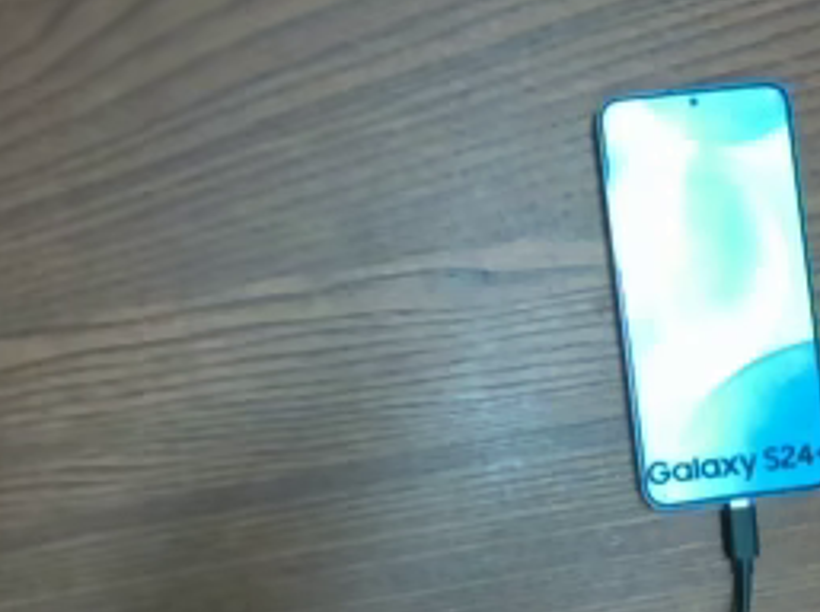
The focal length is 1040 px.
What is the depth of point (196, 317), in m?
0.391
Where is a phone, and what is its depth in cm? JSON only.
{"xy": [693, 141], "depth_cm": 39.6}
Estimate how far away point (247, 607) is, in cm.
39.3
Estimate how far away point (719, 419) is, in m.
0.398
